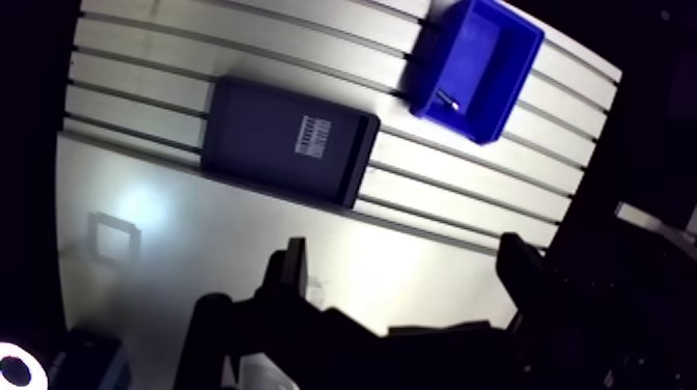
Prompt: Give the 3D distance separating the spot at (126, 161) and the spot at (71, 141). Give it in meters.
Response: It's about 0.101 metres.

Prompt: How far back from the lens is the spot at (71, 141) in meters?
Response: Looks like 0.492 metres.

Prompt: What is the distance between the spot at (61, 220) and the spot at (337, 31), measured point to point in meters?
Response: Straight line: 0.518 metres.

